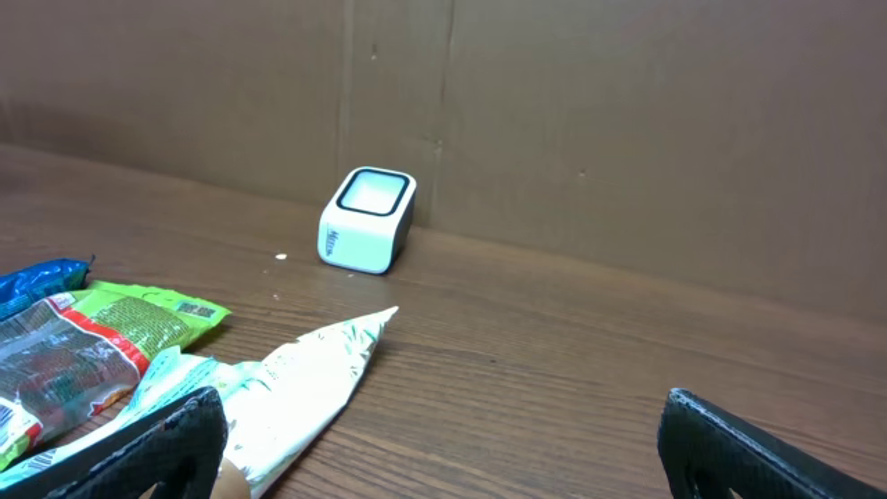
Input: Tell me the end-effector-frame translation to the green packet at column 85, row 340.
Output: Left 10.0 inches, then down 4.8 inches, then forward 7.4 inches.
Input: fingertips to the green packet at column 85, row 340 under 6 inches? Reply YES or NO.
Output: NO.
